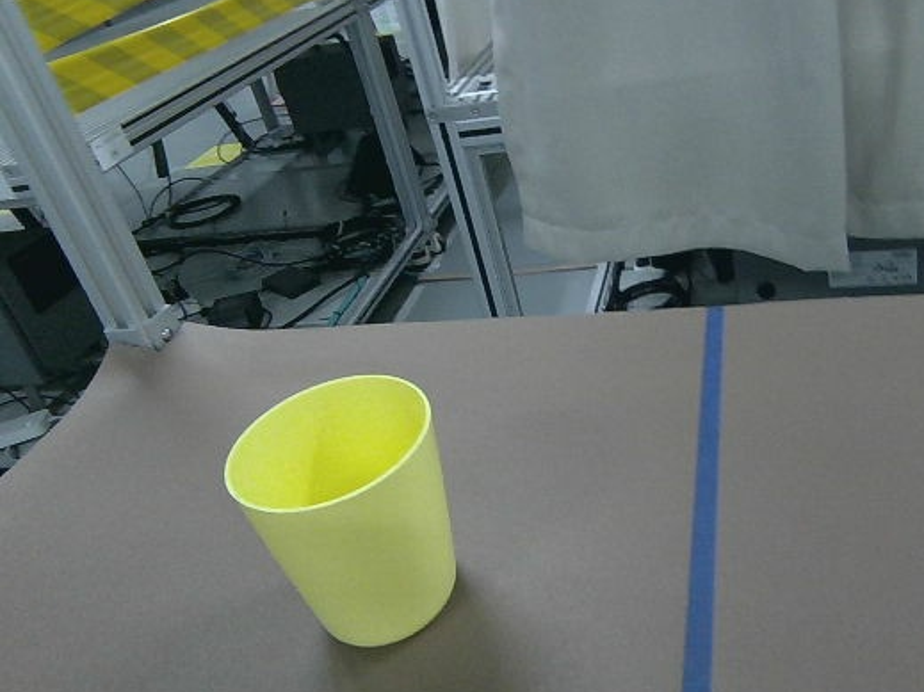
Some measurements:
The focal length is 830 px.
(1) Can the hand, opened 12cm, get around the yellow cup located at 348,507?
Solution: Yes.
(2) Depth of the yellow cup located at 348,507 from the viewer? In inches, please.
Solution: 11.1in.
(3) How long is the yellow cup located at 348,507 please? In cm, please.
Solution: 10.8cm.
